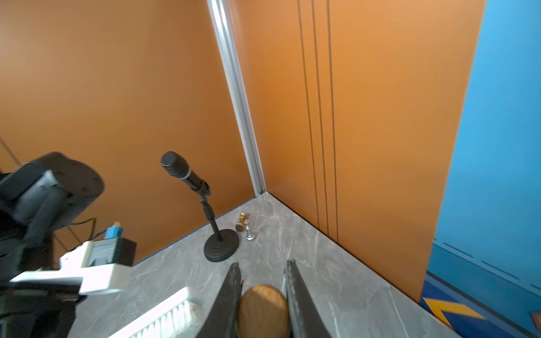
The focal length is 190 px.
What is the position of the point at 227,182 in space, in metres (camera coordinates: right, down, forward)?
(-0.156, 0.070, 0.800)

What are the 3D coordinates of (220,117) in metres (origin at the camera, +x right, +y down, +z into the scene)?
(-0.167, -0.168, 0.714)

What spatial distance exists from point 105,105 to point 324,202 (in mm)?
674

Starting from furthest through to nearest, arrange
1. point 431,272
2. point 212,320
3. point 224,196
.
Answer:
point 224,196, point 431,272, point 212,320

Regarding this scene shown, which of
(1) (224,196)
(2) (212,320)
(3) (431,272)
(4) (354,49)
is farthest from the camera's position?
(1) (224,196)

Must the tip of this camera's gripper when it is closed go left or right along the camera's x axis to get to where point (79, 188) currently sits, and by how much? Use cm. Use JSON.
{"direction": "left", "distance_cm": 21.9}

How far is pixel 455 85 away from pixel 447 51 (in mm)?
40

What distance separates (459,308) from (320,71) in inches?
18.71

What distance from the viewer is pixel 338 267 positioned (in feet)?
1.57

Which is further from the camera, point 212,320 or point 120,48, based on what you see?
point 120,48

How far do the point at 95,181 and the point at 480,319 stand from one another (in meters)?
0.62

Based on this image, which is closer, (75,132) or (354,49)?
(354,49)

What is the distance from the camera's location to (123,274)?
197 millimetres

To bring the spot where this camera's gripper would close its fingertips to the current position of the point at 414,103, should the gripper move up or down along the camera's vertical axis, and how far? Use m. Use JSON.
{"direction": "up", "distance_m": 0.135}

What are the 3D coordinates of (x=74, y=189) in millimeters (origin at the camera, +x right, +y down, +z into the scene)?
(-219, 27, 218)

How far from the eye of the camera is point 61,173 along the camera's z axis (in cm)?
21.8

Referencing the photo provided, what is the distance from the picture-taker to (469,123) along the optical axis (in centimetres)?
23.9

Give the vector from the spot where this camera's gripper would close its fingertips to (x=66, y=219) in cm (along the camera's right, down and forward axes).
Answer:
(-23.4, 0.9, 12.7)

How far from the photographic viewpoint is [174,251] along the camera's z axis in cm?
64.1

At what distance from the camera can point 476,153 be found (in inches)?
9.59

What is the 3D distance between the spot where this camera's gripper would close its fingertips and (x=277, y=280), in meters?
0.45

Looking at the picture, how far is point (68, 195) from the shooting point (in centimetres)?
21.3

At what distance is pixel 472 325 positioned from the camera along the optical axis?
12.73 inches

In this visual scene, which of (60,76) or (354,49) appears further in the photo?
(60,76)

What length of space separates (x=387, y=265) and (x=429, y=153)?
27.3 centimetres

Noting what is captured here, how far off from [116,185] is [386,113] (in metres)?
0.74

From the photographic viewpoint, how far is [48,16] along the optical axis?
17.40 inches
